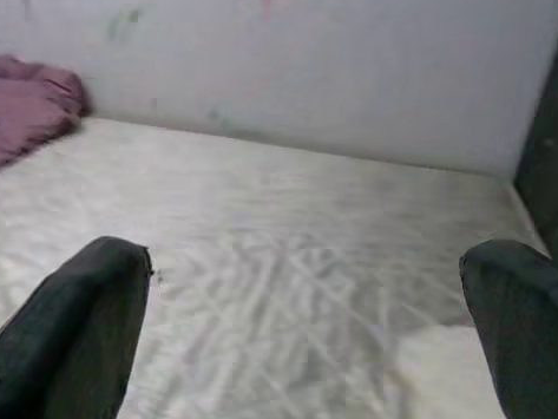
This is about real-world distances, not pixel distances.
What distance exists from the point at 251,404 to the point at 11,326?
0.583m

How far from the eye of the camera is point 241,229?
96.1 cm

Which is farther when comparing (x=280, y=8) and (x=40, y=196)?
(x=280, y=8)

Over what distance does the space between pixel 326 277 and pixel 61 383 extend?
79.4 centimetres

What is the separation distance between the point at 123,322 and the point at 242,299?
70.4 cm

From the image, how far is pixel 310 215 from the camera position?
3.366 feet

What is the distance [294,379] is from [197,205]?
49.7 cm

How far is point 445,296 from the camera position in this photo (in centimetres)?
81.7

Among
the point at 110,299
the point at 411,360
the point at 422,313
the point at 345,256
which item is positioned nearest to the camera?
the point at 110,299

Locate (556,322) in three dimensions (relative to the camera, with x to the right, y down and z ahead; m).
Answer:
(0.042, 0.017, 0.073)

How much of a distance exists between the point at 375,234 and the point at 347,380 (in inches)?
15.30

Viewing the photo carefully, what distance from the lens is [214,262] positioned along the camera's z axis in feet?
2.815

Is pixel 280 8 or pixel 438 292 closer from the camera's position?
pixel 438 292

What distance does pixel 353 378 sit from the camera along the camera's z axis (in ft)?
2.129

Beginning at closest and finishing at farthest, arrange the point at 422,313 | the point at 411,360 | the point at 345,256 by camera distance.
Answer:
the point at 411,360 < the point at 422,313 < the point at 345,256

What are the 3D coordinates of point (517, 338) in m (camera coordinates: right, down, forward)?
(0.041, 0.022, 0.083)

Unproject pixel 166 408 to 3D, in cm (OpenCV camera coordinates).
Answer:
(-13.8, 24.5, 58.4)

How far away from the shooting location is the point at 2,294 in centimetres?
74.5

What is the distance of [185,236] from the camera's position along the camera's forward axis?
0.926 m

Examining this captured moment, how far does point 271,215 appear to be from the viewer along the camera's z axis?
1.016m

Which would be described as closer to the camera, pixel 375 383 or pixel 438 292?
pixel 375 383

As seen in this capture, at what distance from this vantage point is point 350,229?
0.986m

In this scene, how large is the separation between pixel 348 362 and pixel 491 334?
61.2 centimetres
